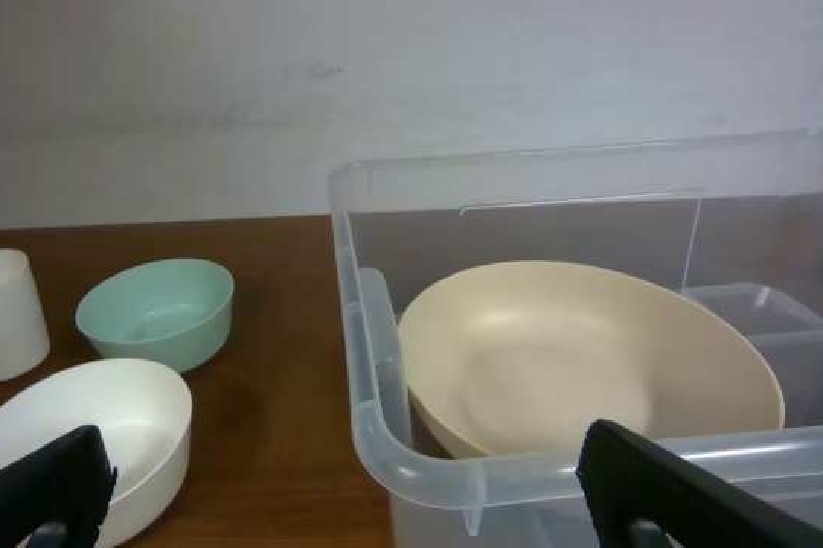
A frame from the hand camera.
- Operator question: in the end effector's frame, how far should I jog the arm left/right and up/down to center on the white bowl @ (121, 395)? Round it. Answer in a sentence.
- Move the gripper 15 centimetres left and 13 centimetres down.
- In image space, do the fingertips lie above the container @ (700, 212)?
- No.
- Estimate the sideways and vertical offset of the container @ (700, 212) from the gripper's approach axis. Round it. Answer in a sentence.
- The alignment correction needed for the container @ (700, 212) in the end effector's frame is 28 centimetres right and 5 centimetres down.
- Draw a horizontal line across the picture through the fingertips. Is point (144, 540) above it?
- No.
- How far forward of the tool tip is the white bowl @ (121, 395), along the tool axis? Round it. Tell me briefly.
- 18 centimetres ahead.
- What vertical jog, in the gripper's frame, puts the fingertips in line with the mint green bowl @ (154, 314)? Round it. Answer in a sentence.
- Go 15 centimetres down.
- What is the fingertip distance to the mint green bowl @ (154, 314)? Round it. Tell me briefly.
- My estimate: 38 centimetres.
